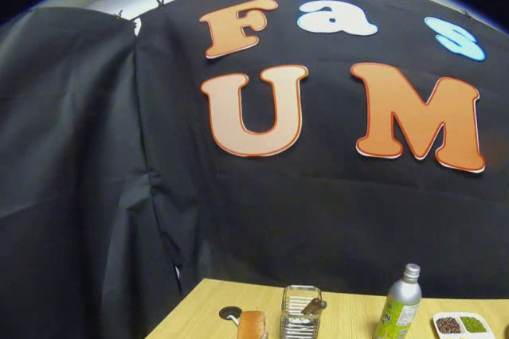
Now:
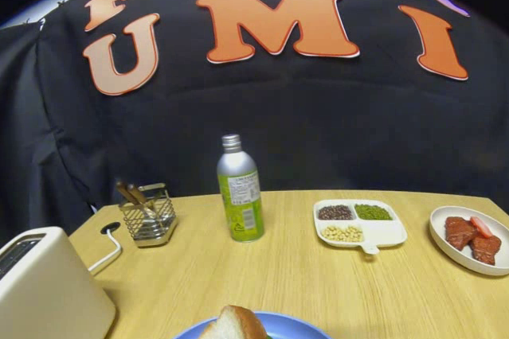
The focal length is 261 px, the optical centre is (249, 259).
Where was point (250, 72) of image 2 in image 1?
[390, 171]
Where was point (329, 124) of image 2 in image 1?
[443, 234]
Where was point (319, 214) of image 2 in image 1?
[438, 327]
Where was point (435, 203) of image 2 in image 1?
[508, 310]
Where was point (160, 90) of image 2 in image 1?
[292, 165]
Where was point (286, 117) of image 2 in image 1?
[411, 223]
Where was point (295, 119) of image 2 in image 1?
[417, 226]
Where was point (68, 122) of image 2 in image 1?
[168, 169]
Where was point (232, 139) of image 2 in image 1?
[412, 271]
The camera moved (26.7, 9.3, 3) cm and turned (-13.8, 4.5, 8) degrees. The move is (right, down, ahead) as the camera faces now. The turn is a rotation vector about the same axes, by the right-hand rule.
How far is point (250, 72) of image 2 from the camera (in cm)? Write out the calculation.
Same point in image 1: (390, 171)
Lens distortion: too large to triangulate
Depth by eye ≈ 47.5 cm
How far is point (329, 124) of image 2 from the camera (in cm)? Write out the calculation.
Same point in image 1: (443, 234)
Lens distortion: too large to triangulate
Depth by eye ≈ 53.8 cm
